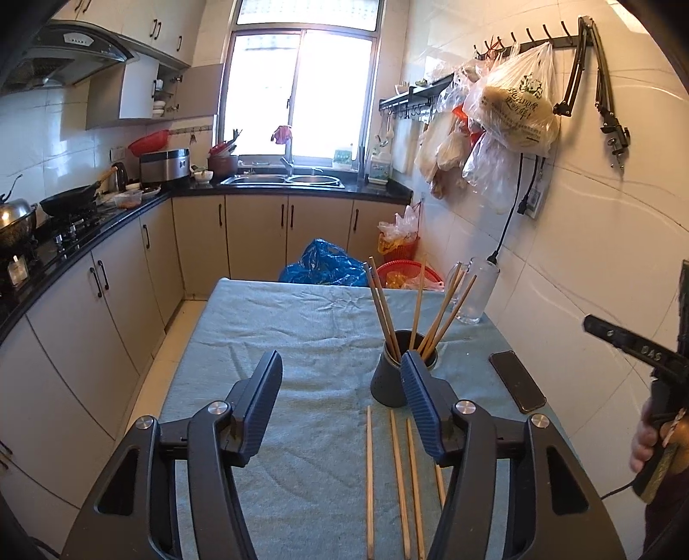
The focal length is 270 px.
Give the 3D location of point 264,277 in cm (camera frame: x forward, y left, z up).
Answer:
(162.2, 49.3, 6.1)

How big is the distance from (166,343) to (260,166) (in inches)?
54.19

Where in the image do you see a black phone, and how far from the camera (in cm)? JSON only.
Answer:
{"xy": [516, 381], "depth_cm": 43.4}

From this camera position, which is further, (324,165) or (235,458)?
(324,165)

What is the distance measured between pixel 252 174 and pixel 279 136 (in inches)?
14.08

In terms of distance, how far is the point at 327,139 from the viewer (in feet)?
5.862

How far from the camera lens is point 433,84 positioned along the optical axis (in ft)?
2.785

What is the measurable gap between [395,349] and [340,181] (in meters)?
1.540

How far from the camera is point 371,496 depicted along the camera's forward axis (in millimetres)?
255

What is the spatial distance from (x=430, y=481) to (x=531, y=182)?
0.760m

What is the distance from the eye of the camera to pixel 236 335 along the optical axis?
0.474 metres

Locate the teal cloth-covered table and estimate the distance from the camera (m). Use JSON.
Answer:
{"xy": [302, 328], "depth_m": 0.524}

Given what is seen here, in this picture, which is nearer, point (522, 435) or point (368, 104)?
point (522, 435)

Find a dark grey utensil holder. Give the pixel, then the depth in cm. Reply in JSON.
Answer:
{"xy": [387, 379], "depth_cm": 36.4}

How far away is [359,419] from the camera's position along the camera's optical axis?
360 millimetres

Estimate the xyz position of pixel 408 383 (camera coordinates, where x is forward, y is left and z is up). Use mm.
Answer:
(107, -28, -41)

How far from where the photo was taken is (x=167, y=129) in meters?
1.362

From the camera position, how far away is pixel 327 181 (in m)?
1.610

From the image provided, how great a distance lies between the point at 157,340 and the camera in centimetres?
121.1

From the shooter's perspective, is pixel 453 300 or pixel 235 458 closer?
pixel 235 458
